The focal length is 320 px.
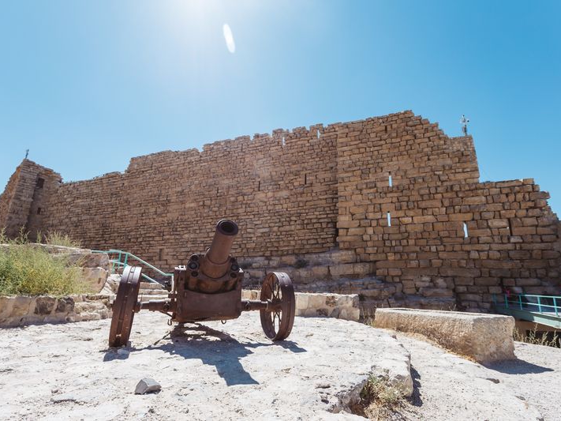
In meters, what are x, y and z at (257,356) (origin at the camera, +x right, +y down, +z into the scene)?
(-0.20, 1.27, 2.74)

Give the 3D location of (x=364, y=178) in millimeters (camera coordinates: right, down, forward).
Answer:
(2514, -976, 9567)

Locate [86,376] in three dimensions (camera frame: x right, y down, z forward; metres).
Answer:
(-1.30, 1.11, 2.09)

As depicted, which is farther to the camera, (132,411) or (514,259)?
(514,259)

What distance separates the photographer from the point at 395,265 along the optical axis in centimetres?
862

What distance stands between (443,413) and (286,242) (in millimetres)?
8217

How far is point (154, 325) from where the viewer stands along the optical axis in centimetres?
441

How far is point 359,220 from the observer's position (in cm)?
929

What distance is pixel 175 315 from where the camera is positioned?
3.29 m

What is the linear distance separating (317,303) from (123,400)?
14.7 feet

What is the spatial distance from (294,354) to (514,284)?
7377 millimetres

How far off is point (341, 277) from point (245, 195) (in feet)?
15.3

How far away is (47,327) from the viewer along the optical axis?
12.4ft

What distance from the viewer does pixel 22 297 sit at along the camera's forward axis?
3.90 metres

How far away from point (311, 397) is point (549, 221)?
8.80 m

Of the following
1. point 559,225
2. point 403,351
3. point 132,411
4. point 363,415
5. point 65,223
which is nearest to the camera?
point 132,411

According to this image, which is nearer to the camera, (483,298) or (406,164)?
(483,298)

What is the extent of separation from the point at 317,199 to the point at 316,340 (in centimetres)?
709

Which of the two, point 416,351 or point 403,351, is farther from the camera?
point 416,351

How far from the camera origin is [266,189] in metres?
11.2

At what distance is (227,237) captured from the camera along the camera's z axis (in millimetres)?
3173

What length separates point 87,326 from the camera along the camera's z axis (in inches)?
159

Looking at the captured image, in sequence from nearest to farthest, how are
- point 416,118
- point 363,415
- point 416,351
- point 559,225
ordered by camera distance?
point 363,415 < point 416,351 < point 559,225 < point 416,118
